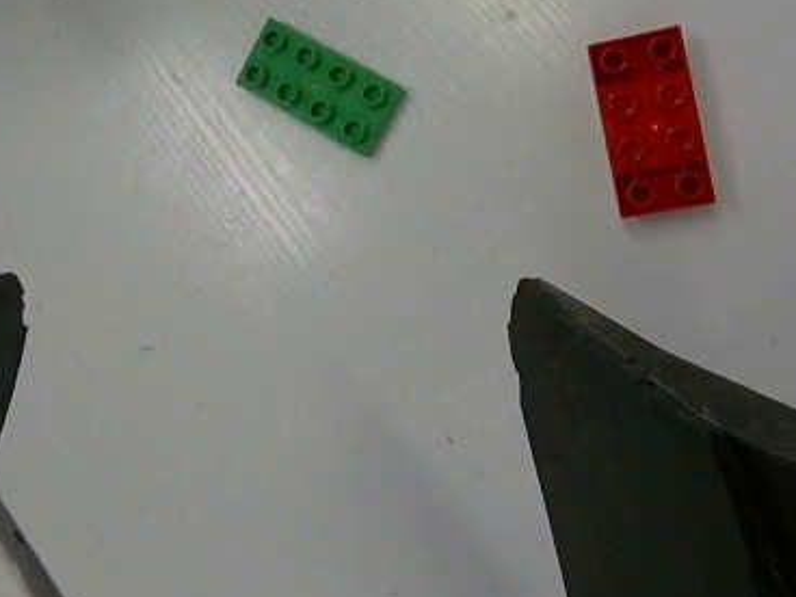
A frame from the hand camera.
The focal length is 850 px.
* **the flat red studded plate at <647, 122> offset from gripper (L/R):** 0.128m right.
* **the flat red studded plate at <647, 122> distance along gripper axis:** 0.128m.
* **left or right the flat green studded plate at <321, 85>:** Right.
* **the flat green studded plate at <321, 85> observed depth:** 0.345m.
